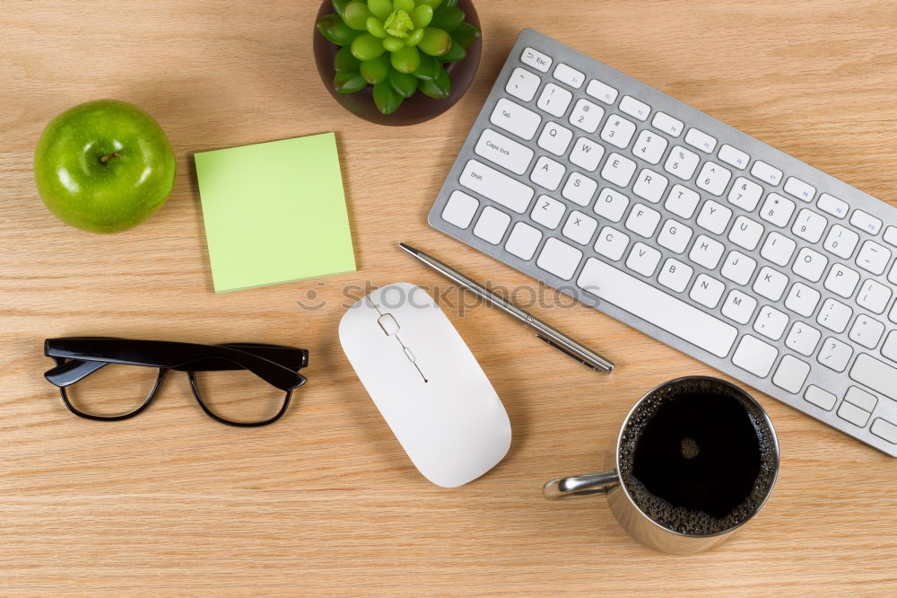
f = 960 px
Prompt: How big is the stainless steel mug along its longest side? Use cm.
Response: 11.3cm

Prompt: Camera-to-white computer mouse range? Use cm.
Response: 50.5cm

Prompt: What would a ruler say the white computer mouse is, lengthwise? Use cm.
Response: 11.1cm

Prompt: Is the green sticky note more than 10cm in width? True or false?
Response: False

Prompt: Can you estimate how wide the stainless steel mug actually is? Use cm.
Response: 7.1cm

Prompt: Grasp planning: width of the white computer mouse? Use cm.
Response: 5.7cm

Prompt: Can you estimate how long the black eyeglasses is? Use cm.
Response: 13.9cm

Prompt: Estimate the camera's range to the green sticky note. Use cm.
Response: 52.3cm

